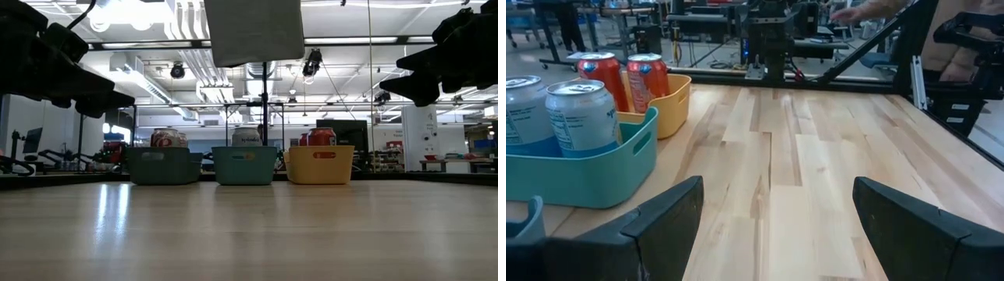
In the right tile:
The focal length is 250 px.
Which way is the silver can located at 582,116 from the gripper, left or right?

left

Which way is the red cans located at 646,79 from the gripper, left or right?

left

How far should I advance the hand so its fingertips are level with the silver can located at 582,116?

159 millimeters

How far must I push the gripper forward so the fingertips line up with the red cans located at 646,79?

333 millimeters

